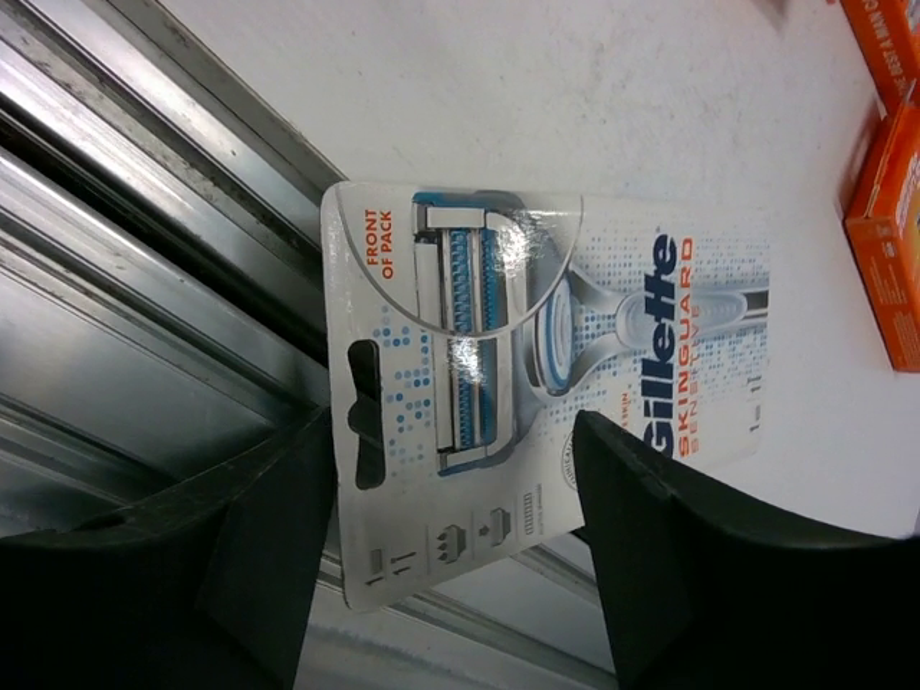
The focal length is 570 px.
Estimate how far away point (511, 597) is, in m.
0.196
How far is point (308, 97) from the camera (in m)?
0.138
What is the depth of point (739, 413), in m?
0.220
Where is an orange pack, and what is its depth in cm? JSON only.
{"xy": [883, 219], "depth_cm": 33.5}
